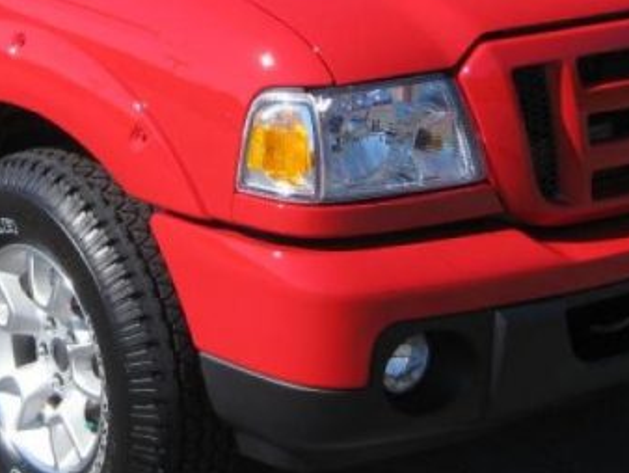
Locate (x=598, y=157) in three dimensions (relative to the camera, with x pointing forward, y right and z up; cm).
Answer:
(296, 54, 15)

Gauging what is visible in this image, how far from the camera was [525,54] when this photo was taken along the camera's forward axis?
285 centimetres

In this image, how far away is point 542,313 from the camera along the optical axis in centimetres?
282

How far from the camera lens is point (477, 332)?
9.11ft

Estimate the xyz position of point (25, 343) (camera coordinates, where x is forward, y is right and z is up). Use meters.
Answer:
(3.37, -0.65, -0.24)

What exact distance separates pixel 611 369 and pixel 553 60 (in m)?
0.61

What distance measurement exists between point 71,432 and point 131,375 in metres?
0.44

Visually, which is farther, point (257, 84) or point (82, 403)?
point (82, 403)

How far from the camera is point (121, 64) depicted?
290 centimetres

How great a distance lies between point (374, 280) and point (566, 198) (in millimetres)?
469

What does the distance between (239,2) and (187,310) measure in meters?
0.59

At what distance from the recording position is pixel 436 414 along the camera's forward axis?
111 inches

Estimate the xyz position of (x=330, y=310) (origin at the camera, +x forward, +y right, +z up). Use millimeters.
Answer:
(2663, 26, -128)

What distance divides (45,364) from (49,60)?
0.71 meters

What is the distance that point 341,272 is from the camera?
106 inches

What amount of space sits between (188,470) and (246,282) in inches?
19.8

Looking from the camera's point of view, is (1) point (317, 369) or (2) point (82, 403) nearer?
(1) point (317, 369)

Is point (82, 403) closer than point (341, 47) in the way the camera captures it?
No

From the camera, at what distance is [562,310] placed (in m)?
2.85

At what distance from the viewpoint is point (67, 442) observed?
3298mm

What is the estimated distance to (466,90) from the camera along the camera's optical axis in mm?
2809
